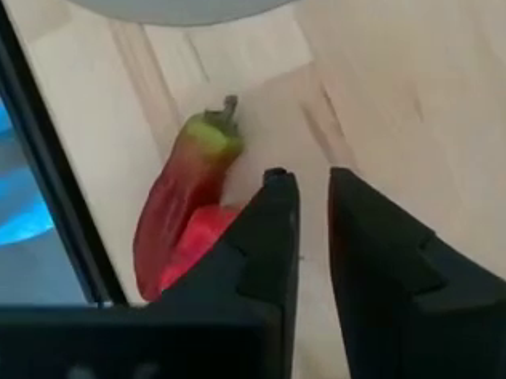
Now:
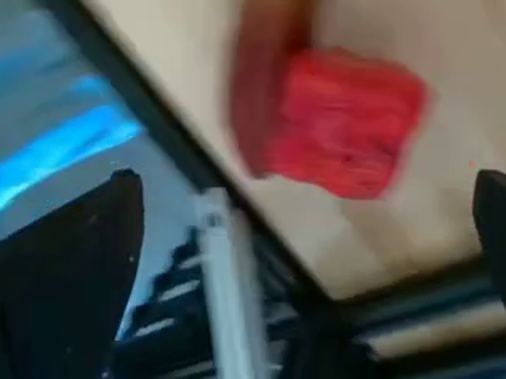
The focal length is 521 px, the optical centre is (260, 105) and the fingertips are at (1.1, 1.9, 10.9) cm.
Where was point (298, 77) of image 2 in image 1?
[196, 225]
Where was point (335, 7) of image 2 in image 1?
[237, 177]
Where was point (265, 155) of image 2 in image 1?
[158, 277]
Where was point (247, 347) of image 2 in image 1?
out of view
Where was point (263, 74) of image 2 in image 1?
[172, 215]
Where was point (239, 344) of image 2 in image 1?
out of view
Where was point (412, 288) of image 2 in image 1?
out of view
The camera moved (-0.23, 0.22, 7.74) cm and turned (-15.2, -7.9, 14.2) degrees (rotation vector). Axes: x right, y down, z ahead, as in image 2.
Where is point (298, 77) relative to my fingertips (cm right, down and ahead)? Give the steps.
Match in image 1: (196, 225)
Lens distortion: small, but the parallax is too slight for a reliable depth
Depth ≈ 19.8 cm
Right of the camera = (x - centre x) × depth / focal length = (298 - 260) × 19.8 / 521 = 1.4 cm
Down from the camera = (y - centre y) × depth / focal length = (77 - 105) × 19.8 / 521 = -1.1 cm
Offset = (right, down, depth) - fingertips = (1.4, -1.1, 19.8) - (1.1, 1.9, 10.9) = (0.3, -3.0, 8.9) cm
Would the fingertips close on that exact spot? no
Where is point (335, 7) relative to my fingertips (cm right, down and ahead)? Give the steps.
Match in image 1: (237, 177)
Lens distortion: small
With the camera's turn undone = (237, 177) rotated by (15.2, 7.9, -14.2) degrees = (310, 34)
Disparity in y = 34 - 7 = 27 px
Pixels from centre = 34 - 105 = -71 px
Depth = (focal length × move down - pixels from centre × move ahead) / disparity = (521 × 0.22 - (-71) × 7.74) / 27 = (114.62 - (-549.54)) / 27 = 664.16 / 27 = 24.6 cm
Right of the camera = (x - centre x) × depth / focal length = (335 - 260) × 24.6 / 521 = 3.5 cm
Down from the camera = (y - centre y) × depth / focal length = (7 - 105) × 24.6 / 521 = -4.6 cm
Offset = (right, down, depth) - fingertips = (3.5, -4.6, 24.6) - (1.1, 1.9, 10.9) = (2.4, -6.5, 13.7) cm
Would the fingertips close on that exact spot? no
